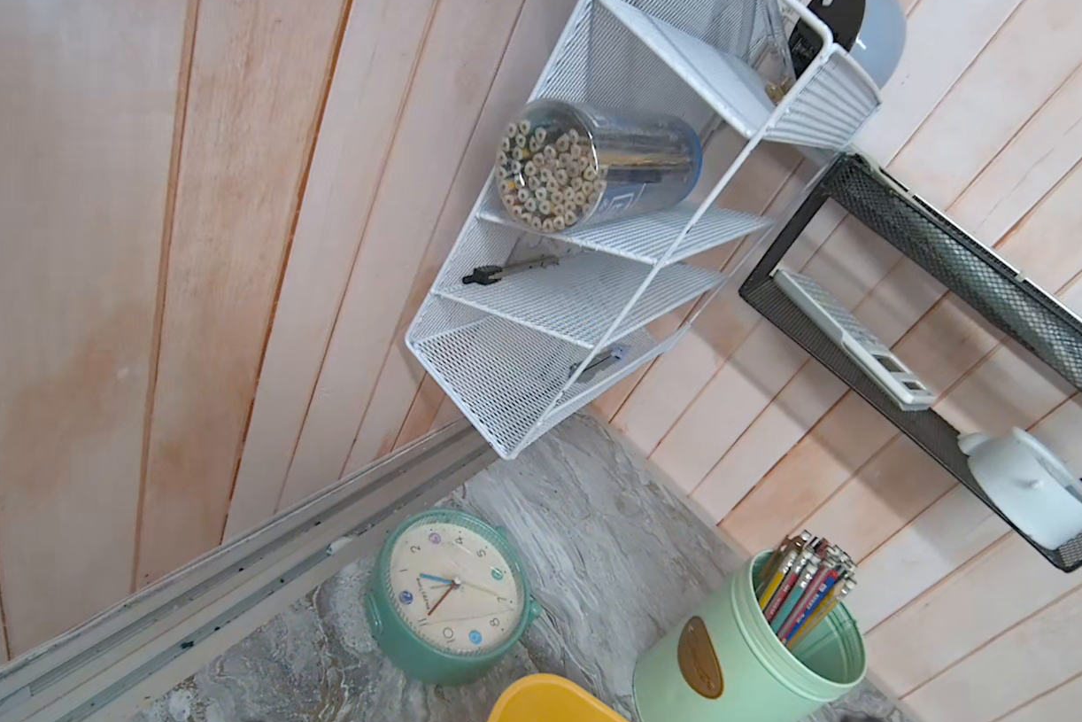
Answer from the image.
The true width of the teal alarm clock at 450,604 is 126 mm.
